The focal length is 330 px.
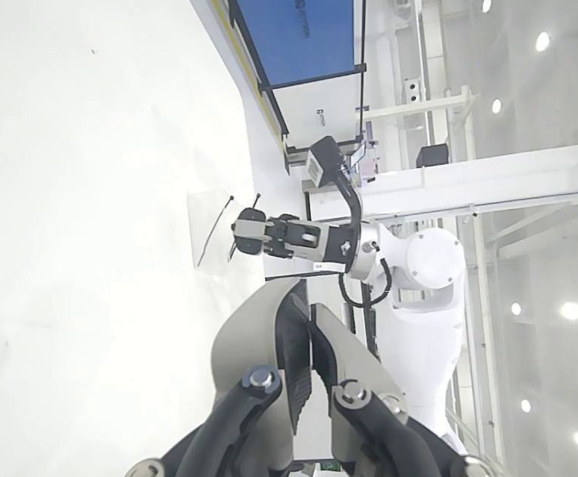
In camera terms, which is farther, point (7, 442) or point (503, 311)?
point (503, 311)

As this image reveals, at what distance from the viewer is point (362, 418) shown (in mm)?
73

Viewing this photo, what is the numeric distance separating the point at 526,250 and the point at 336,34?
3310 mm

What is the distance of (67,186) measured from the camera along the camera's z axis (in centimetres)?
24.0

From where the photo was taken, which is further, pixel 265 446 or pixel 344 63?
pixel 344 63

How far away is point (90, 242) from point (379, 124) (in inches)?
179.37

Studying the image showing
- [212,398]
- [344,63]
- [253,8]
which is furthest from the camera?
[344,63]

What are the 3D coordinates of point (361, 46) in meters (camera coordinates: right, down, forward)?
(0.467, -1.151, 2.270)

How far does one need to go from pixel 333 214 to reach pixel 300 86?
4.595ft

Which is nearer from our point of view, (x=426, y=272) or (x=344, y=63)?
(x=426, y=272)

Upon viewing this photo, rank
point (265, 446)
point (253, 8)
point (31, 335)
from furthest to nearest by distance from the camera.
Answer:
point (253, 8) → point (31, 335) → point (265, 446)

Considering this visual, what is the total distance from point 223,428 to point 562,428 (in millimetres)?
4819

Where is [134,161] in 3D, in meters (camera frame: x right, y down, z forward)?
(-0.135, -0.063, 0.319)

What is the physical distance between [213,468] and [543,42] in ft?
15.77

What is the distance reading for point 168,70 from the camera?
16.07 inches

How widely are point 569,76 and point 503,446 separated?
4.36 metres

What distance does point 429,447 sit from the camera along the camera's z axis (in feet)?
0.22

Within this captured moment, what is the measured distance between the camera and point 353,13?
2.04 metres

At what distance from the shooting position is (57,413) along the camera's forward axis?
0.20 meters

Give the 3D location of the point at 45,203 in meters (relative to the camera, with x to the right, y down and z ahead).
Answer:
(-0.149, -0.018, 0.221)

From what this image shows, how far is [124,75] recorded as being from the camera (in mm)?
325

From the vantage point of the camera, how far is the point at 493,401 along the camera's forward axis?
13.273 ft

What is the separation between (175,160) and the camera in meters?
0.39
